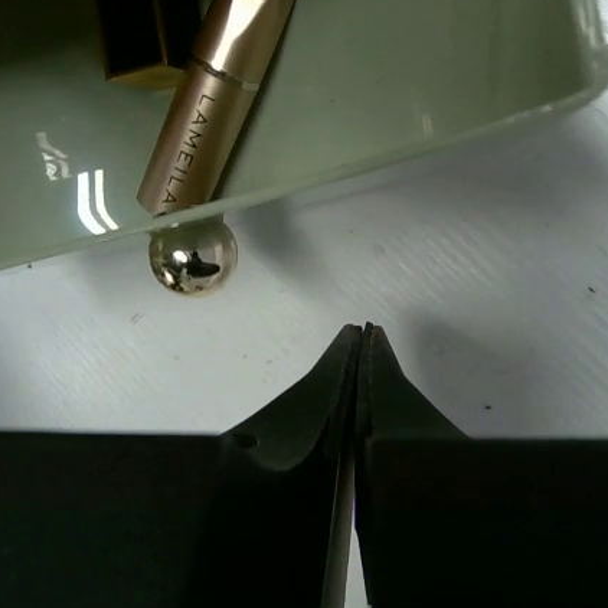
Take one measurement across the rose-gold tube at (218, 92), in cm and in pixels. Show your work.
Actual size ≈ 2.0 cm
Endpoints: (183, 77), (249, 105)
Size in pixels = √((249 − 183)² + (105 − 77)²) = 72 px
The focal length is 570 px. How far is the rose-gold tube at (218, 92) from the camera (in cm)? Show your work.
Depth = focal length × actual size / size in pixels = 570 × 2.0 / 72 = 15.8 cm
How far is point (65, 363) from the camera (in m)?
0.271
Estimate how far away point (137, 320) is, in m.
0.247
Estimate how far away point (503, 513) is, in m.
0.031
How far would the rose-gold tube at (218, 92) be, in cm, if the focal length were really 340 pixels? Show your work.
Depth = focal length × actual size / size in pixels = 340 × 2.0 / 72 = 9.4 cm
